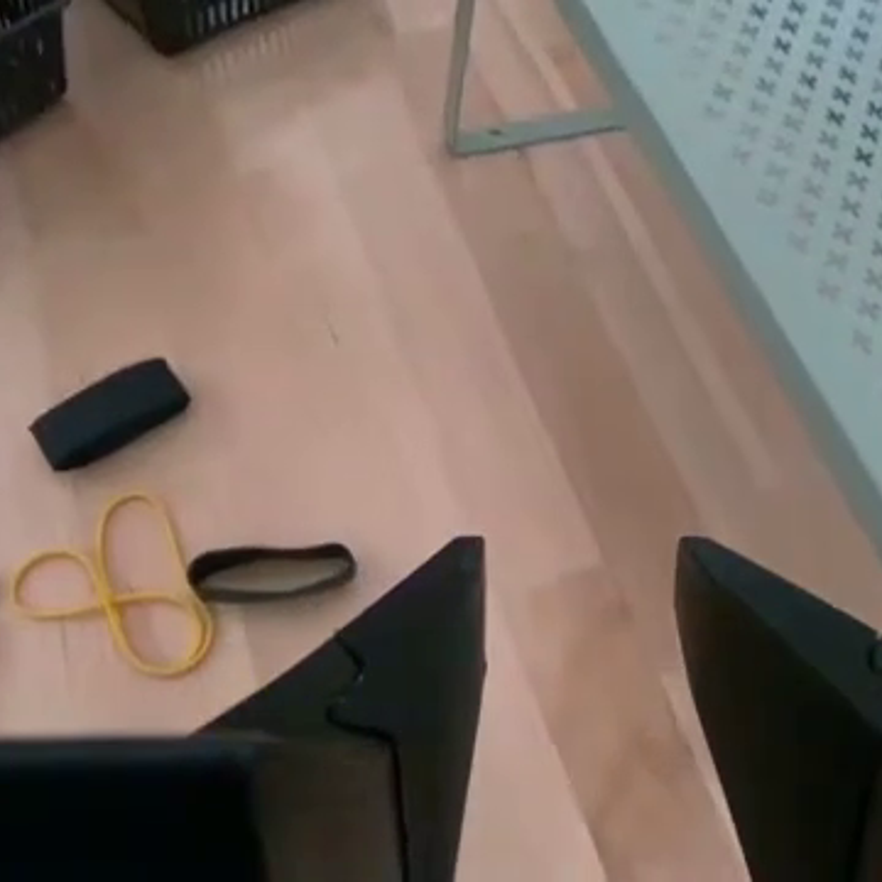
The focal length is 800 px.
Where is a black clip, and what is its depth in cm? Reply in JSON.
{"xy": [111, 415], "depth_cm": 30.0}
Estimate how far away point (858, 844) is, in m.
0.063
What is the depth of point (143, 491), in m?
0.307
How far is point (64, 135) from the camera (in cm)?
37.5
